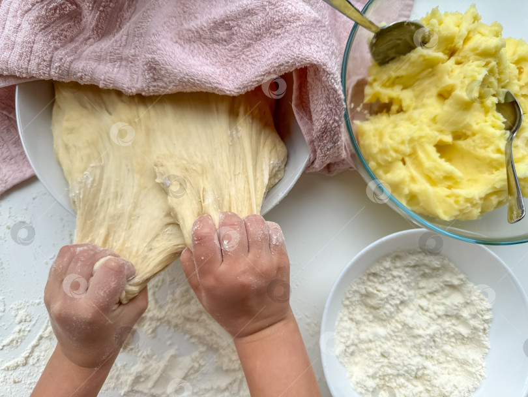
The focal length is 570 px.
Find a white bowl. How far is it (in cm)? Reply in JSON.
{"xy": [52, 170], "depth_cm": 49.2}
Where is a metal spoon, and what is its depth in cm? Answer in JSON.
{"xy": [513, 182], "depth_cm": 46.3}
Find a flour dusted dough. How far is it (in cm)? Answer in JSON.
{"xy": [161, 167], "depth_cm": 46.9}
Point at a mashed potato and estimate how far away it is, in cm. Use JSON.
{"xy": [449, 117], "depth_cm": 47.3}
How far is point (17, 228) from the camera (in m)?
0.565
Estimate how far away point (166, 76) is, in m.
0.452
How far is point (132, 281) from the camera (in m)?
0.469
